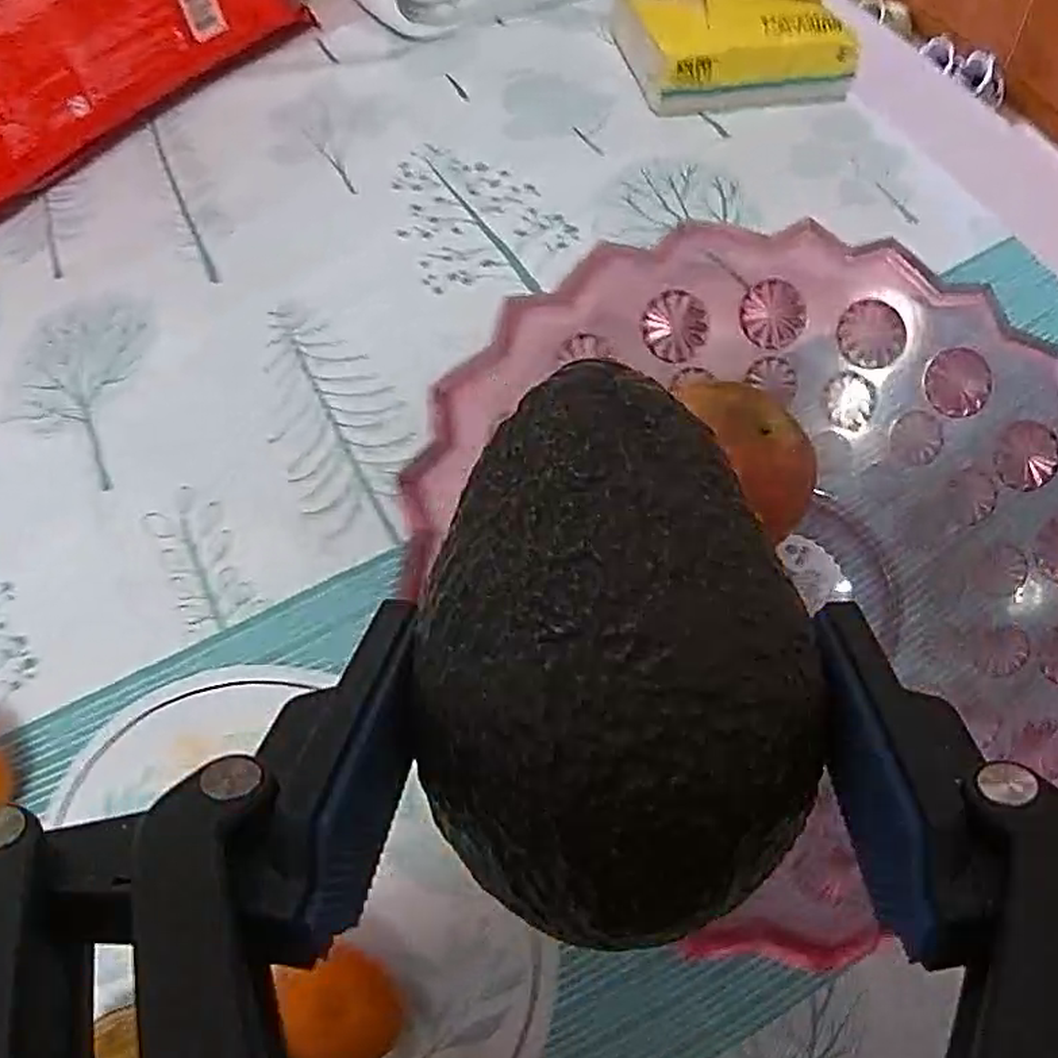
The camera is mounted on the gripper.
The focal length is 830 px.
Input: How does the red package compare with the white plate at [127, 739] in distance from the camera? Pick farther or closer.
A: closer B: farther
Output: B
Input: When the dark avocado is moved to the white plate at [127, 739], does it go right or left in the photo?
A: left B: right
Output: A
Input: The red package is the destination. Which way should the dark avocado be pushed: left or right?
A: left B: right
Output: A
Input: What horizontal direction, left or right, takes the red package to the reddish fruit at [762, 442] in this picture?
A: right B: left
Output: A
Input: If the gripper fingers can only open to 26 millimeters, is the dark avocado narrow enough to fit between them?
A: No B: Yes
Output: A
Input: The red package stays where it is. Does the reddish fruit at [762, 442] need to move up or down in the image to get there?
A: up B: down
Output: A
